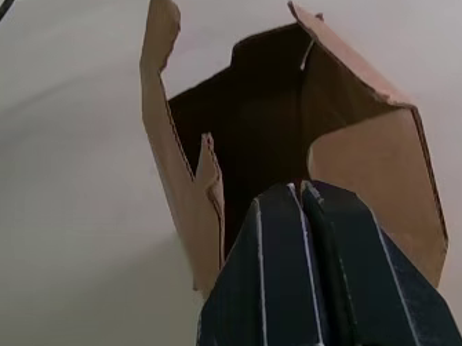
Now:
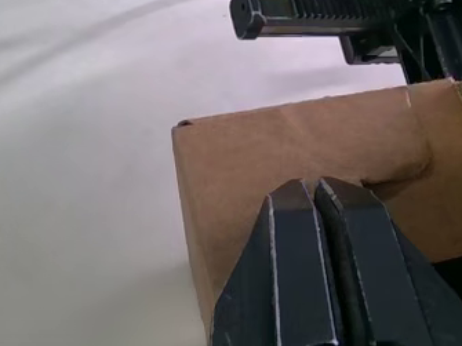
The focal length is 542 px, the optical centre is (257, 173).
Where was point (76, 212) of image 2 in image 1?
[100, 239]
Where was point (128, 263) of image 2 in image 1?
[137, 258]
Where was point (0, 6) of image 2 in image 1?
[28, 132]
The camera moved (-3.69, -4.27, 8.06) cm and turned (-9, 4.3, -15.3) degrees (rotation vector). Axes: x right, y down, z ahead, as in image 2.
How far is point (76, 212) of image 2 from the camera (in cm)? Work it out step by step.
In image 1: (100, 239)
Lens distortion: small
With the camera's turn undone = (100, 239) rotated by (9, -4.3, 15.3) degrees = (55, 105)
Parallax in y = 105 - 212 = -107 px
Pixels from centre = 105 - 173 = -68 px
Depth = (focal length · move down - pixels from centre · move ahead) / parallax = (542 · (-4.27) - (-68) · 8.06) / (-107) = (-2314.34 - (-548.08)) / (-107) = -1766.26 / (-107) = 16.5 cm
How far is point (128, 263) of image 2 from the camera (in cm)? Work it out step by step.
In image 1: (137, 258)
Lens distortion: small
With the camera's turn undone = (137, 258) rotated by (9, -4.3, 15.3) degrees = (88, 134)
Parallax in y = 134 - 263 = -129 px
Pixels from centre = 134 - 173 = -39 px
Depth = (focal length · move down - pixels from centre · move ahead) / parallax = (542 · (-4.27) - (-39) · 8.06) / (-129) = (-2314.34 - (-314.34)) / (-129) = -2000 / (-129) = 15.5 cm
